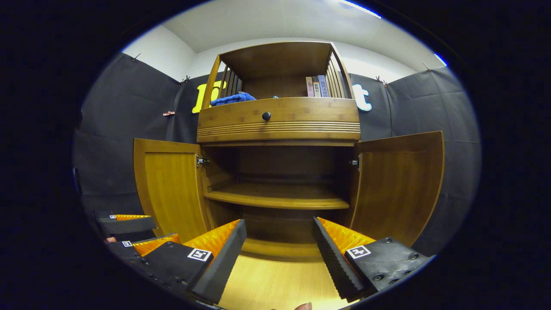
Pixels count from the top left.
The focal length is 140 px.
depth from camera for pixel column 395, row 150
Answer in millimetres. ~190 mm
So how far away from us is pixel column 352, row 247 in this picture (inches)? ~2.8 in
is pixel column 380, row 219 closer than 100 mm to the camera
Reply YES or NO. NO
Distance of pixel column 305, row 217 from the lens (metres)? ~0.782 m
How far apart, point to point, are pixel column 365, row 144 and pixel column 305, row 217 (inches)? ~26.1 in
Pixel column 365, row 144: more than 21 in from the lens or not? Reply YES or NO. NO
